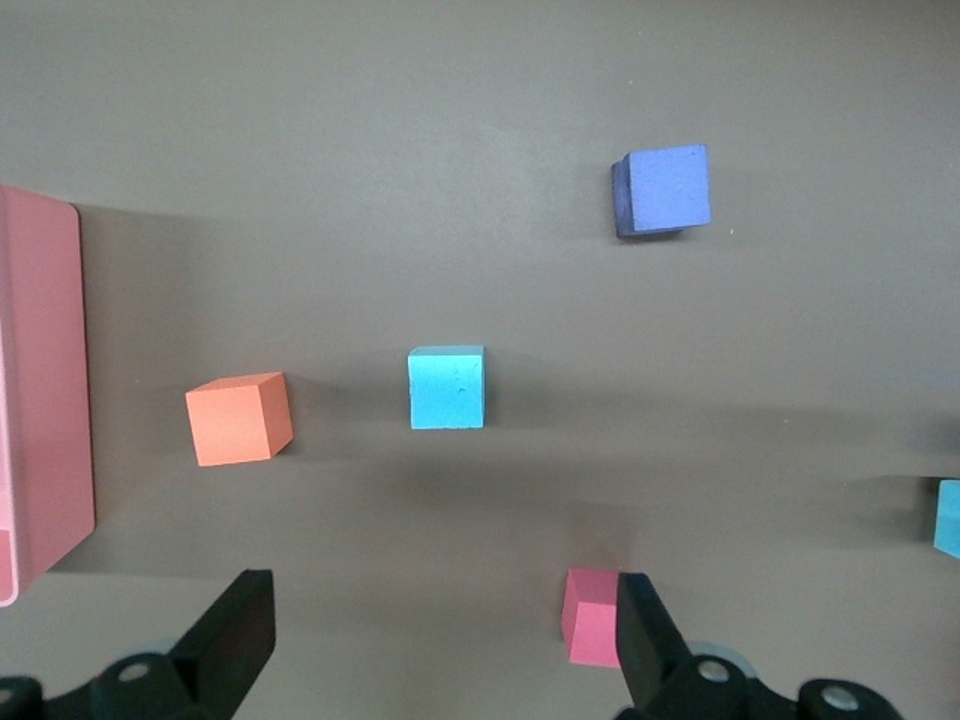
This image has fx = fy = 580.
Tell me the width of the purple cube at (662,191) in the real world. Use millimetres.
74 millimetres, roughly.
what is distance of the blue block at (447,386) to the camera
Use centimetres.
About 46 centimetres.
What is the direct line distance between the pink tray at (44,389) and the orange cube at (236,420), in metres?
I get 0.15 metres.
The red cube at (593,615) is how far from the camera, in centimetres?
Approximately 49 centimetres.
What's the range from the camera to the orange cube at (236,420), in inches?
That's 18 inches.
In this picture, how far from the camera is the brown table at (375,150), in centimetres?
Looks like 49 centimetres.
